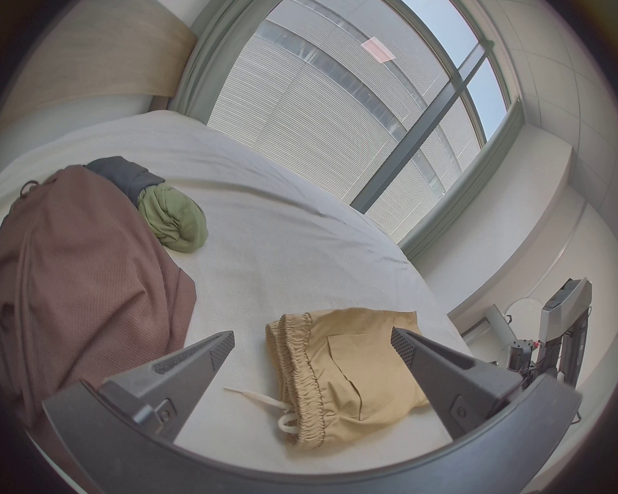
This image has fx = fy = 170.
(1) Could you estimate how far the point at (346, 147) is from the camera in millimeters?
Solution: around 1156 mm
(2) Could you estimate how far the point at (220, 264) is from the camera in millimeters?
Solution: around 241 mm
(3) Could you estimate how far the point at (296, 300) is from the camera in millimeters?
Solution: around 280 mm
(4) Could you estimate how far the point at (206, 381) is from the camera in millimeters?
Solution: around 56 mm
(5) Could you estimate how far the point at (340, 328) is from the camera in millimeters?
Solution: around 239 mm
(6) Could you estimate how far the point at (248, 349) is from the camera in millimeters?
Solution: around 177 mm
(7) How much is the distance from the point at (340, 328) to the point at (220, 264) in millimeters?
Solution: around 208 mm
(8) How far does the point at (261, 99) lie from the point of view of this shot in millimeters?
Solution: around 821 mm
